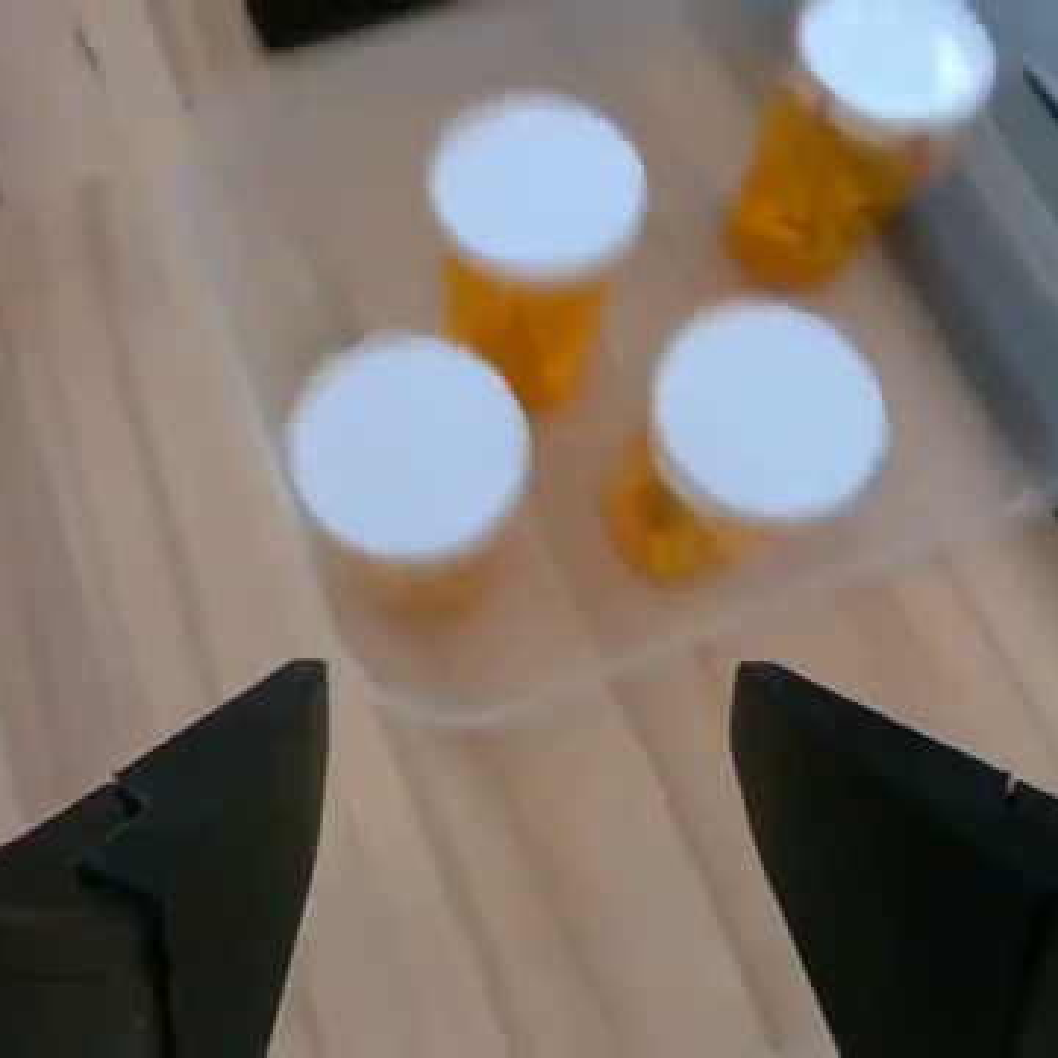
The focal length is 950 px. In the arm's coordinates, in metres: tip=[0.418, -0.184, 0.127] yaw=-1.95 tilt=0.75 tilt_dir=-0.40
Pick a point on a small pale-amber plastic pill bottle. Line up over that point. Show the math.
Small pale-amber plastic pill bottle: pixel (533, 177)
Going straight down, the gripper lands at: (494, 815)
Offset right in the image ≈ 0.006 m
Offset up in the image ≈ 0.120 m
Image right, in the arm's axes = (cos(yaw), sin(yaw)) = (cos(-1.95), sin(-1.95)) = (-0.370, -0.929)
Image up, in the arm's axes = (-sin(yaw), cos(yaw)) = (0.929, -0.370)
Move = offset right × image right + offset up × image up = 0.006 × (-0.370, -0.929) + 0.120 × (0.929, -0.370) = (0.109, -0.050) m
Target = tip + move = (0.418, -0.184) + (0.109, -0.050) = (0.527, -0.234) m
Length of the move = √(0.109² + (-0.050)²) = 0.120 m
Lined up already (within 0.02 m)? 0.120 ≥ 0.02, so no
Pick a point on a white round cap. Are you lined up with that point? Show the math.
White round cap: pixel (768, 392)
Going straight down, the gripper lands at: (494, 815)
Offset right in the image ≈ 0.050 m
Offset up in the image ≈ 0.071 m
Image right, in the arm's axes = (cos(yaw), sin(yaw)) = (cos(-1.95), sin(-1.95)) = (-0.370, -0.929)
Image up, in the arm's axes = (-sin(yaw), cos(yaw)) = (0.929, -0.370)
Move = offset right × image right + offset up × image up = 0.050 × (-0.370, -0.929) + 0.071 × (0.929, -0.370) = (0.047, -0.073) m
Target = tip + move = (0.418, -0.184) + (0.047, -0.073) = (0.465, -0.257) m
Length of the move = √(0.047² + (-0.073)²) = 0.087 m
Lined up (within 0.02 m)? 0.087 ≥ 0.02, so no
